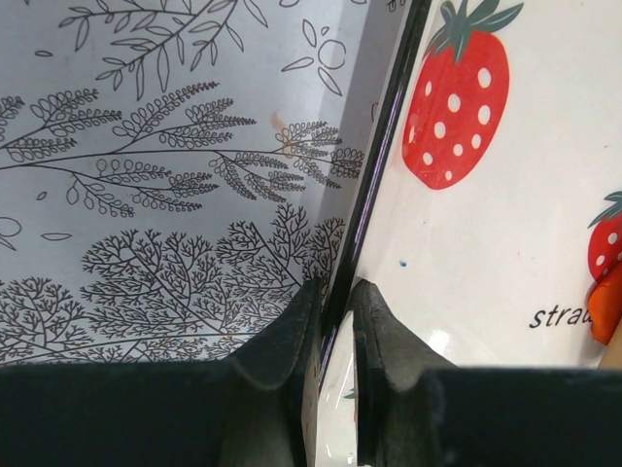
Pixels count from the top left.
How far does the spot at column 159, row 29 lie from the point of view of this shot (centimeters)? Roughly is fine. 10
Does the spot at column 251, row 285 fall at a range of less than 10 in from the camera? yes
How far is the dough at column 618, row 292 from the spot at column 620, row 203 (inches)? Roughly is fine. 2
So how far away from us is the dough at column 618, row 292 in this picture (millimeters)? 205
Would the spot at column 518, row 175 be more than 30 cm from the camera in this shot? no
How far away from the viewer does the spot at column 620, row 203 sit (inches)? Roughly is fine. 7
